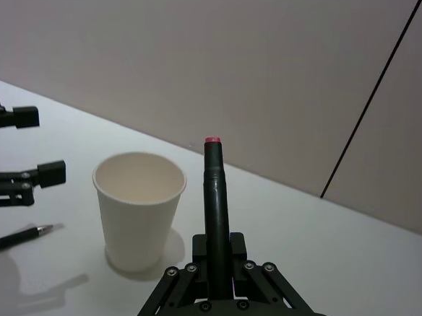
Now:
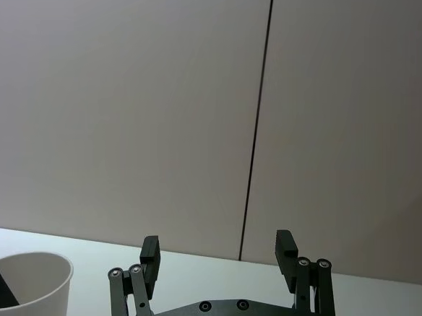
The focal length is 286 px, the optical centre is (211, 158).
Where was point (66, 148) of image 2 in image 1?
[166, 49]
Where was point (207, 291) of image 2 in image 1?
[286, 221]
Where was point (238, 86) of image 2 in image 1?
out of view
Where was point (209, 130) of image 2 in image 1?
[330, 52]
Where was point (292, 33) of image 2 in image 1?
out of view
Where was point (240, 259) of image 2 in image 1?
[322, 196]
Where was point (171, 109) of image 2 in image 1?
[291, 19]
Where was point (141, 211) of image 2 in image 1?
[231, 128]
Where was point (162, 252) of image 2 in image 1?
[244, 172]
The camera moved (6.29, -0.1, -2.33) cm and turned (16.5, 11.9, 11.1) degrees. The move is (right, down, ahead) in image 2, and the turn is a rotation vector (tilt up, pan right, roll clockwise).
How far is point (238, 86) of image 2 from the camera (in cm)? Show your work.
Match in image 1: out of view, so can't triangulate
Depth by eye ≈ 45.7 cm
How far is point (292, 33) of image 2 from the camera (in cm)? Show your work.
Match in image 1: out of view, so can't triangulate
Depth by eye ≈ 43.0 cm
